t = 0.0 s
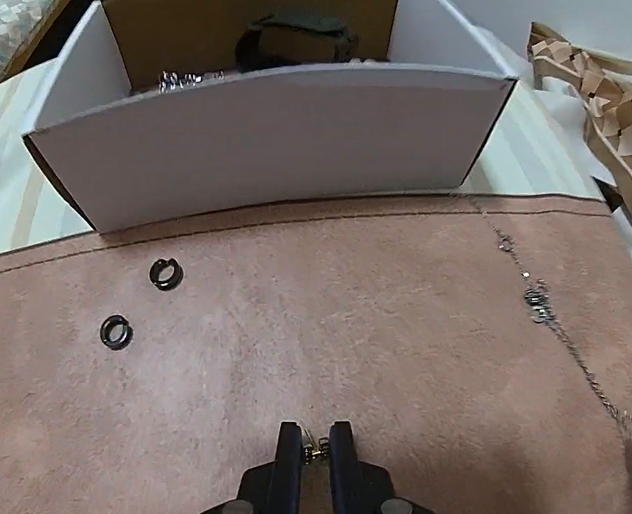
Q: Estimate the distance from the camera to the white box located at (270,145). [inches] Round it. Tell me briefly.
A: 6 in, roughly.
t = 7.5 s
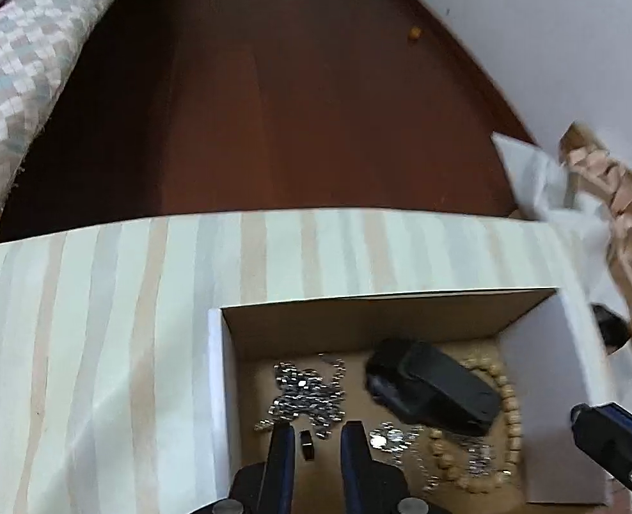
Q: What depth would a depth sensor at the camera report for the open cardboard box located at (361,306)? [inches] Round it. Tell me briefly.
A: Maybe 7 in.
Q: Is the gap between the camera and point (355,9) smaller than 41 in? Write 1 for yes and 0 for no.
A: 0
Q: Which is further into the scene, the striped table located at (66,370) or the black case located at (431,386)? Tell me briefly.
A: Farther: the striped table
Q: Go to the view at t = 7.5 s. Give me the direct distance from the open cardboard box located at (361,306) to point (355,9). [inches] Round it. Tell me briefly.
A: About 66 in apart.
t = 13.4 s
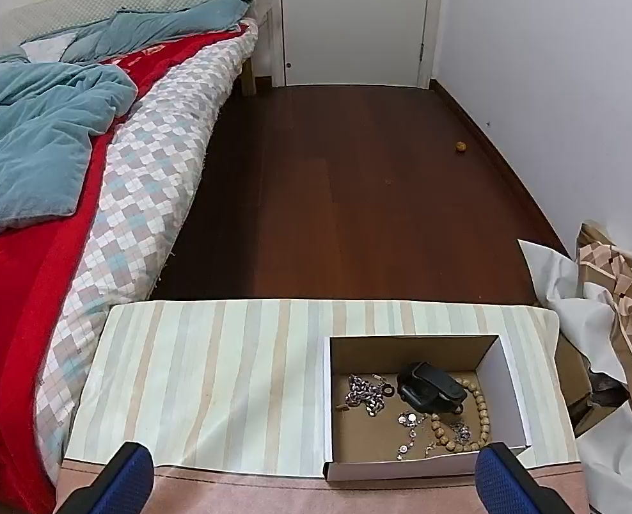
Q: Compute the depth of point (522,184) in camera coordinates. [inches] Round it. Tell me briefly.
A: About 54 in from the camera.
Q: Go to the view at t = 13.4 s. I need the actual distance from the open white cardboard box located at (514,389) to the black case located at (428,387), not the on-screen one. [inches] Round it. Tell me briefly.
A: Just about 3 in.
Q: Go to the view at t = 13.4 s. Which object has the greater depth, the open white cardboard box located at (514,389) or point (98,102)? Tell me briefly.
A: That's point (98,102).
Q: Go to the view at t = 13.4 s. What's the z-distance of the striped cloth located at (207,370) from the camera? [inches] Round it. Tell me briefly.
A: It's 16 in away.
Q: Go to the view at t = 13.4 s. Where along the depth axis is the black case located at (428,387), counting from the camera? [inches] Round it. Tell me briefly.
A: Approximately 14 in.
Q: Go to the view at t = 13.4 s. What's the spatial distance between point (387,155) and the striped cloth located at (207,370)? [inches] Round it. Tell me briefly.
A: 54 in or so.
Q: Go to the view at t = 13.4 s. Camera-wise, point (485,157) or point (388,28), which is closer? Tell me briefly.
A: Point (485,157) is the nearer one.
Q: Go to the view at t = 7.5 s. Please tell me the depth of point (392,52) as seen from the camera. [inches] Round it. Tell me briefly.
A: About 50 in.
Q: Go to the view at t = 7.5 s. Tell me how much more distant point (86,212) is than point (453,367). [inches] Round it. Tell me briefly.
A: Around 24 in deeper.
